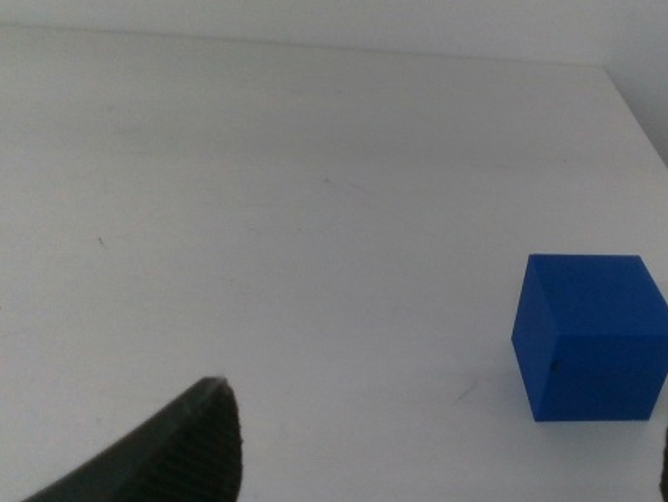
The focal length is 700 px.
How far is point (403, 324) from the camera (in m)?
0.34
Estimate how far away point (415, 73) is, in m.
0.59
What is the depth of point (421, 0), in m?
0.60
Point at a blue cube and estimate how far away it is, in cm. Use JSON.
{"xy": [597, 331], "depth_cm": 27.1}
